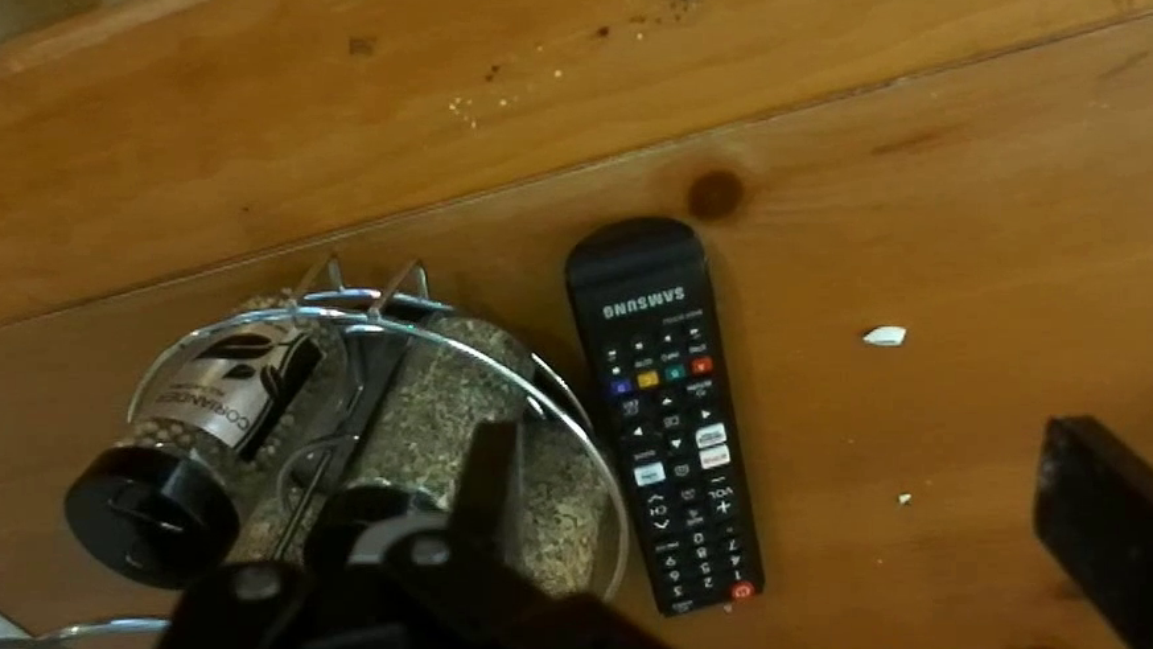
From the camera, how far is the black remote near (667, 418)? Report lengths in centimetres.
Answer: 32.4 cm
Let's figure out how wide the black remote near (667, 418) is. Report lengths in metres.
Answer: 0.042 m
